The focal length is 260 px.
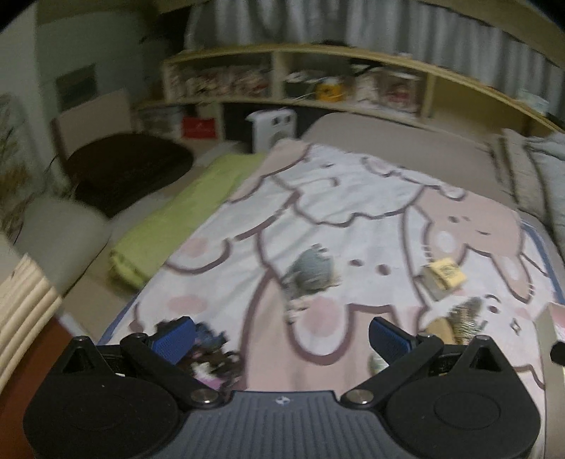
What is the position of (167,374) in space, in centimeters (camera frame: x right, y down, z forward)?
(-3.4, 3.5, 6.8)

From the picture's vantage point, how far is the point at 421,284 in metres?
0.36

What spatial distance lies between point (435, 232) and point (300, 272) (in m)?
0.31

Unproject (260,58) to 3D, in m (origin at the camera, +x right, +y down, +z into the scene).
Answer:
(-0.117, -1.050, 1.085)

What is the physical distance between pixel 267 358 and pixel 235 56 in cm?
151.4

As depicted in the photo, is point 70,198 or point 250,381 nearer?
point 250,381

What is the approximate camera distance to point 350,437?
0.151 feet

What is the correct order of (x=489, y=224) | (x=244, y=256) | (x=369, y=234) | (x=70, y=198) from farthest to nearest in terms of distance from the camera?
(x=70, y=198) → (x=489, y=224) → (x=369, y=234) → (x=244, y=256)

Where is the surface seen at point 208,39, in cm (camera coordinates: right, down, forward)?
(-46.8, -137.3, 117.0)

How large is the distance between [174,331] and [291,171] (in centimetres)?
51.6

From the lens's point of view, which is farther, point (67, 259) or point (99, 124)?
point (99, 124)

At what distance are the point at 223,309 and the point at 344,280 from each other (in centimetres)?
17.0

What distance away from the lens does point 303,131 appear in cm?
114.3

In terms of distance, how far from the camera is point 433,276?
0.34 m

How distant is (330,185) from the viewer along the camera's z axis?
53.9 cm

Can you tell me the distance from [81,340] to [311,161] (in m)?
0.61

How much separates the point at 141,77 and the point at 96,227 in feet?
6.17

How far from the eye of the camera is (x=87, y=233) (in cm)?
66.1

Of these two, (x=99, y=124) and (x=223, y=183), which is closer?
(x=223, y=183)

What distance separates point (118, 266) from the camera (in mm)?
540

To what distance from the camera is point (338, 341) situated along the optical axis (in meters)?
0.29

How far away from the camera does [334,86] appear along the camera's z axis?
1.02 m

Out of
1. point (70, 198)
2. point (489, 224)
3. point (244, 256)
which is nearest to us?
point (244, 256)
